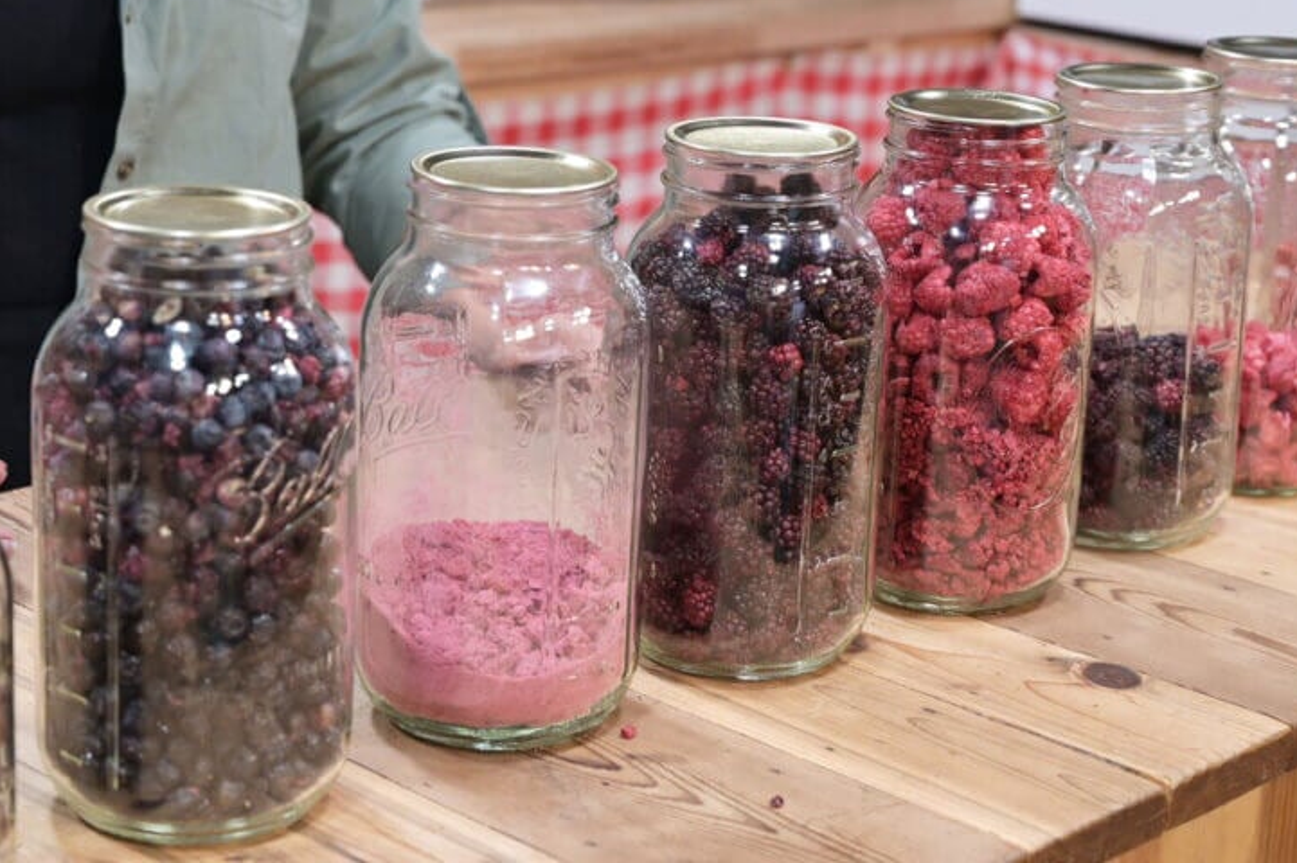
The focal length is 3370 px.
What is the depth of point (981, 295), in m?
1.36
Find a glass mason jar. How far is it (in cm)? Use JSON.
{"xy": [191, 518], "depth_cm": 118.9}
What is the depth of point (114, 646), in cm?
120.6
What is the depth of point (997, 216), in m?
1.36
